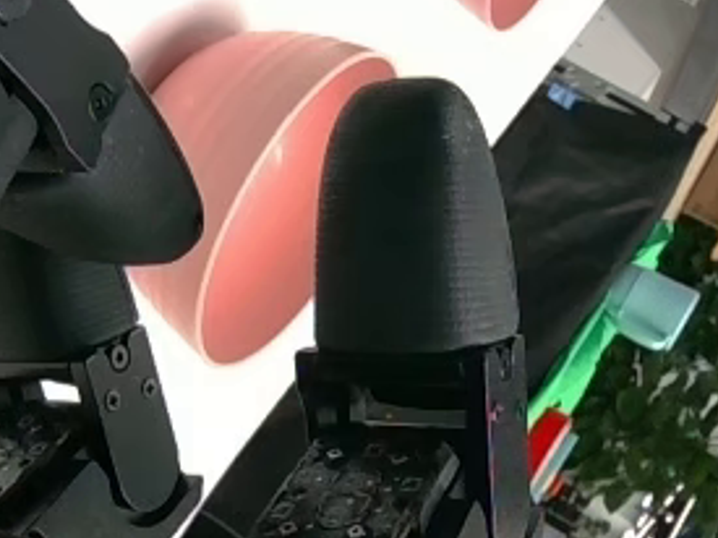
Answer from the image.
Q1. Which is more close to camera, the spot at pixel (599,427) or the spot at pixel (546,210)? Use a full sentence.
A1. Between the spot at pixel (599,427) and the spot at pixel (546,210), the one closer to the camera is the spot at pixel (546,210).

Q2. Would you say the plant near (690,390) sits under 790 cm away from the camera? Reply YES or NO.
A2. YES

Q3. Compared with the spot at pixel (445,56), is the spot at pixel (278,270) farther from the camera? Reply YES or NO.
A3. NO

Q4. Need depth of the spot at pixel (238,58) from the camera. Use a full sentence.
A4. The spot at pixel (238,58) appears at a camera distance of 35.1 cm.

Q5. Give the 3D distance separating the plant near (690,390) and the spot at pixel (546,210). Use a full sentence.
A5. The distance of the plant near (690,390) from the spot at pixel (546,210) is about 287.6 cm.

Q6. Estimate the real-world distance between the spot at pixel (523,306) and the spot at pixel (445,56). Use a full sentence.
A6. The estimated distance from the spot at pixel (445,56) to the spot at pixel (523,306) is 52.5 cm.

Q7. i need the depth for the spot at pixel (693,346)
Use a full sentence.
A7. From where the picture was taken, the spot at pixel (693,346) is about 376.9 cm away.

Q8. I want to know how far the spot at pixel (278,270) is from the spot at pixel (693,346). Use a full sentence.
A8. A straight line from the spot at pixel (278,270) to the spot at pixel (693,346) would be 359.3 cm long.

